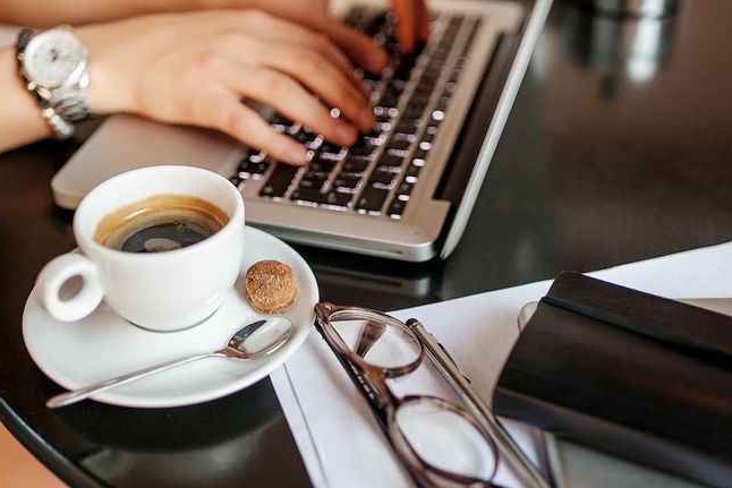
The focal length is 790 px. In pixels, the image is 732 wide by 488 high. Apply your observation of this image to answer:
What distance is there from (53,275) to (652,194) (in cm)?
49

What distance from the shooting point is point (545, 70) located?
875 mm

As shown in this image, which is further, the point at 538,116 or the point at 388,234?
the point at 538,116

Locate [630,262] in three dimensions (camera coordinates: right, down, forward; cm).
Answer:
(20, 1, 60)

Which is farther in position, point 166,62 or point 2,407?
point 166,62

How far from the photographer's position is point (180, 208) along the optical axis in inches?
21.3

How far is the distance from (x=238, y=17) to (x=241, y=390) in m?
0.44

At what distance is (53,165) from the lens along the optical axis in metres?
0.73

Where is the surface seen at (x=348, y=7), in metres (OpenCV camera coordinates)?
(-0.02, -0.30, 1.01)

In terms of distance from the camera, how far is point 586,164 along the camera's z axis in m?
0.73

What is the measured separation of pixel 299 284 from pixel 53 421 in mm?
180

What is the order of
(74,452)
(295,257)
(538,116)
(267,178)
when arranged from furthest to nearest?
1. (538,116)
2. (267,178)
3. (295,257)
4. (74,452)

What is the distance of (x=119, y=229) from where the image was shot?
52 cm

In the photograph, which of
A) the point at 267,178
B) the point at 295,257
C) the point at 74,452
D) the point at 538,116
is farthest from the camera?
the point at 538,116

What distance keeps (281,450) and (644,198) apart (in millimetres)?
398

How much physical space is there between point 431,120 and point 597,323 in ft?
1.13

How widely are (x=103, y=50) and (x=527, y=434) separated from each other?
56 cm

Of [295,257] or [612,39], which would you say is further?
[612,39]

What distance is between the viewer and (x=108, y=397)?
458mm

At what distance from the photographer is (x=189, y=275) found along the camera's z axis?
473 millimetres

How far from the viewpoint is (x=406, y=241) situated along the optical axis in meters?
0.59

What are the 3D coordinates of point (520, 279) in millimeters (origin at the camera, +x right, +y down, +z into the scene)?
(116, 26, 592)

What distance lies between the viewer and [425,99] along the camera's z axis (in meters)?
0.80
